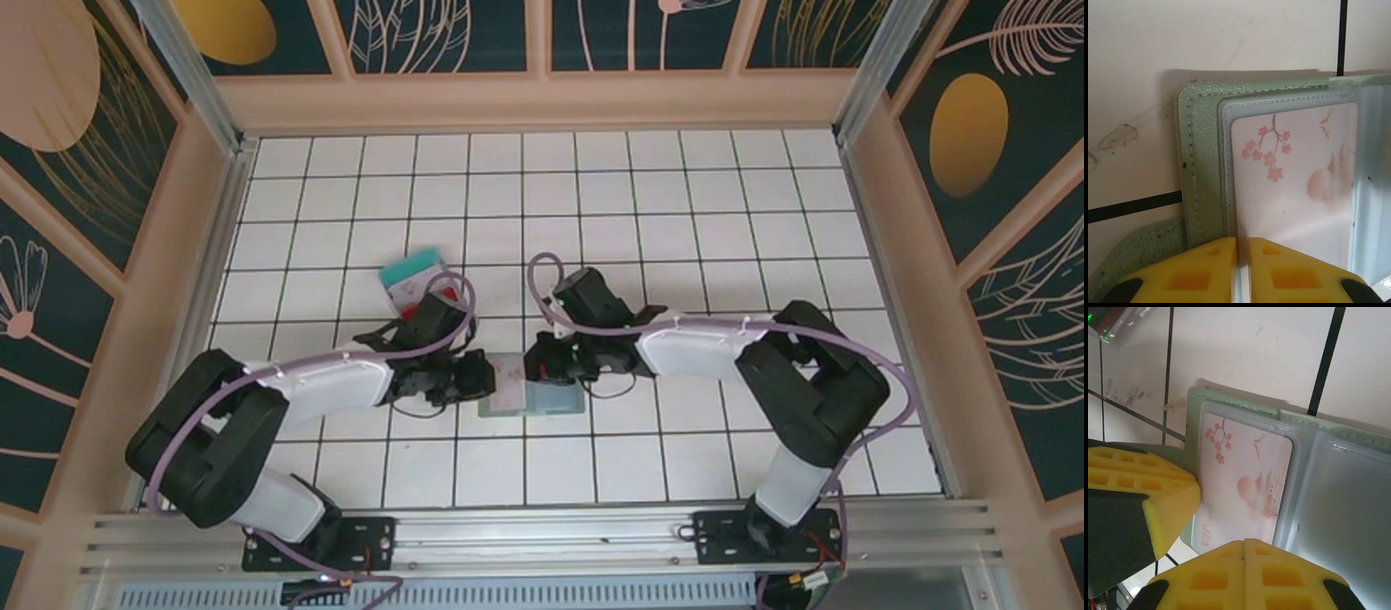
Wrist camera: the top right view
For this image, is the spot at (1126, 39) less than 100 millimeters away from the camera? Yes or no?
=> yes
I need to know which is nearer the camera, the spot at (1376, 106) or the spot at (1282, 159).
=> the spot at (1282, 159)
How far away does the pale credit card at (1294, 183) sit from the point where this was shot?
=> 98 millimeters
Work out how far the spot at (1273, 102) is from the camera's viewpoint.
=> 89 millimeters
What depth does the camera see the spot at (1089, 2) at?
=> 64 millimeters
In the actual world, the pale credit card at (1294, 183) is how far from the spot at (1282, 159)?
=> 11 millimeters
